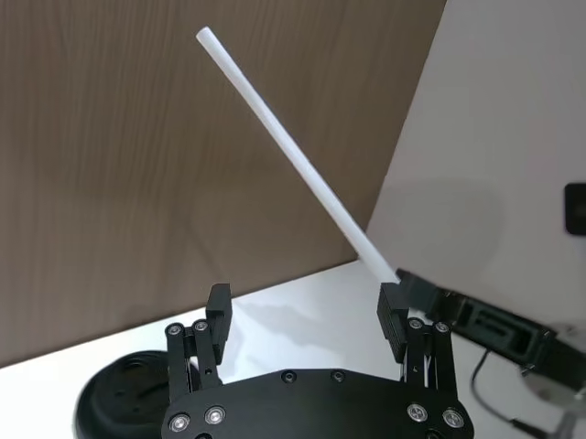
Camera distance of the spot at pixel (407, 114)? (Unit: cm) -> around 74.8 cm
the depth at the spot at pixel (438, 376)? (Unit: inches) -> around 5.0 in
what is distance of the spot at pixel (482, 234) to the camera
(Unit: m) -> around 0.658 m
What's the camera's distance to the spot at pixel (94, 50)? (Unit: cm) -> around 29.5 cm
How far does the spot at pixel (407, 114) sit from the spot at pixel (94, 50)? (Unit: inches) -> around 24.1 in
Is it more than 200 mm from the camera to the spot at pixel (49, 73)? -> yes
